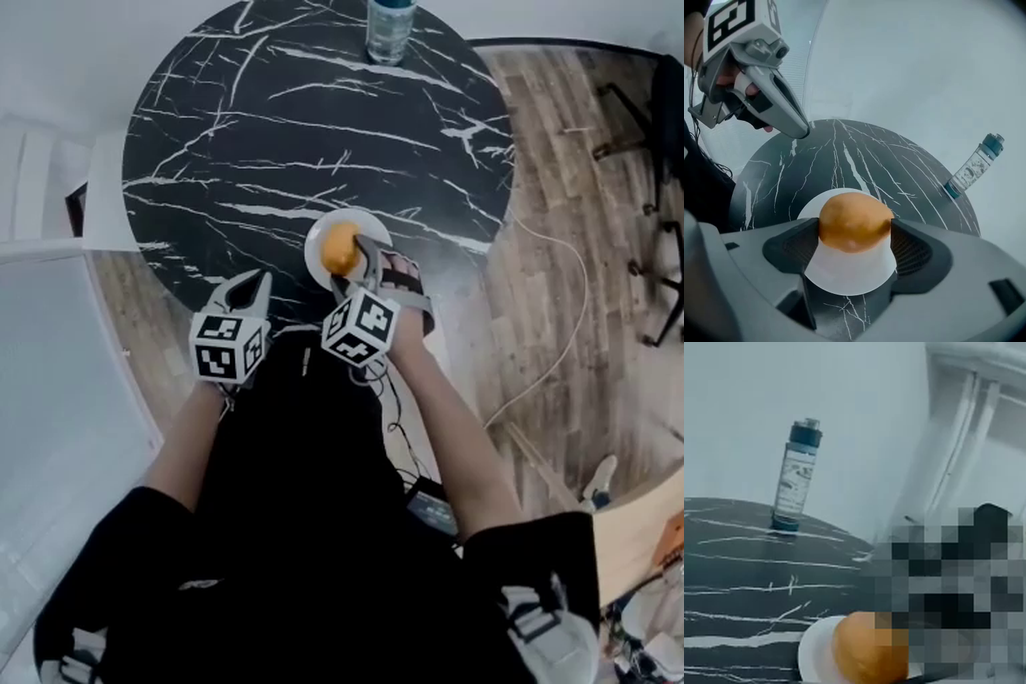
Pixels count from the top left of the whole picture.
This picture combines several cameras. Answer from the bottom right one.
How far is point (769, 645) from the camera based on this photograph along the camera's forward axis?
0.607 ft

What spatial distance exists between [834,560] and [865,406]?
106.3 centimetres

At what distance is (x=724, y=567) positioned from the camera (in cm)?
28.2

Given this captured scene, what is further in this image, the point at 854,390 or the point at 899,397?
the point at 899,397

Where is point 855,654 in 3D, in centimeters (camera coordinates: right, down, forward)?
(0.8, 12.8, 17.2)

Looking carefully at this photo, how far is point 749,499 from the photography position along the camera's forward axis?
2.647 feet

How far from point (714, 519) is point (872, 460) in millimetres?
1218

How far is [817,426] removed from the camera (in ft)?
1.591

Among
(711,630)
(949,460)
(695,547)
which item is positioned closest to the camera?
(711,630)

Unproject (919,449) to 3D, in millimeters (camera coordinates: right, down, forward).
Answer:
(587, -573, 2065)

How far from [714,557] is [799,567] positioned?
0.500 ft

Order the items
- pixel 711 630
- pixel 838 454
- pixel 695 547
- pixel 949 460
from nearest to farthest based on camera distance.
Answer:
pixel 711 630, pixel 695 547, pixel 838 454, pixel 949 460

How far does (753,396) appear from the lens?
69.3 centimetres

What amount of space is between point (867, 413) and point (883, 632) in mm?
1286

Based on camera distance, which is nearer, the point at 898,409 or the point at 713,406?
the point at 713,406

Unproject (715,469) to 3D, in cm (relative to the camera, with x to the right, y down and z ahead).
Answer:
(-46.2, -17.6, 65.2)

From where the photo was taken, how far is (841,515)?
1.469 m

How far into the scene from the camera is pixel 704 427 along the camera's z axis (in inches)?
22.79

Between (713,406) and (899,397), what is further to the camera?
(899,397)

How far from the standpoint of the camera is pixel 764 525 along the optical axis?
49.8 cm

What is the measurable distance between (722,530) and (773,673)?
1.121 feet

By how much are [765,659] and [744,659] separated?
22 mm

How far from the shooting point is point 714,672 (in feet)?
0.416
